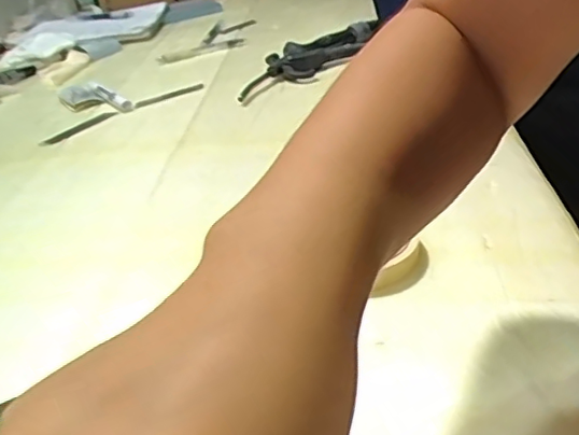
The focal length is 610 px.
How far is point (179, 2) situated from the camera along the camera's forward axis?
3.446 ft

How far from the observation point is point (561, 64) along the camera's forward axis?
0.280 metres

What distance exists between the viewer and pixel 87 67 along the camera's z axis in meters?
0.859

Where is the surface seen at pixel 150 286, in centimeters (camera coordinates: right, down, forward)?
(-9.7, 4.8, 42.7)

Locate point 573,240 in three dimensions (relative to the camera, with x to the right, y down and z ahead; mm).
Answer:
(197, 16, 427)

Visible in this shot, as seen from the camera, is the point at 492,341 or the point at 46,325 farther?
the point at 46,325

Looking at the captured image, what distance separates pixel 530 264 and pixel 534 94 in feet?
0.502

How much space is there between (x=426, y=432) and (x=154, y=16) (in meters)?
0.868

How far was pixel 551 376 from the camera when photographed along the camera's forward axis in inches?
12.57

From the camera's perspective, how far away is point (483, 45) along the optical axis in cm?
26.5

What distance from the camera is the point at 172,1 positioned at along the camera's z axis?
3.432 ft

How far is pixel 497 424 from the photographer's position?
297mm

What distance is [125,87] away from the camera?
2.706 ft

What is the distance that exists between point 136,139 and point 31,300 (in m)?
0.269

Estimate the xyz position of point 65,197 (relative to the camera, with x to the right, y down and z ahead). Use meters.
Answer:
(-0.193, -0.017, 0.528)

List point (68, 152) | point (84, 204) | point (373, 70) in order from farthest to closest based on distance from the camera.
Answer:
point (68, 152) → point (84, 204) → point (373, 70)

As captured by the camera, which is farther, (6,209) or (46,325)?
(6,209)

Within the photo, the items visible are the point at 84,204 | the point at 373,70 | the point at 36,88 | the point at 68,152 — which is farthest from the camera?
the point at 36,88

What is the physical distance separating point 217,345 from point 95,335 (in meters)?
0.274

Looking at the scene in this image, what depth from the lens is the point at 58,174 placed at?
57.2cm

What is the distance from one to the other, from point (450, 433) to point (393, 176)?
153mm

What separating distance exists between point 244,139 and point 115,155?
129 millimetres

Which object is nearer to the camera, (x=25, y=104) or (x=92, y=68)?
(x=25, y=104)
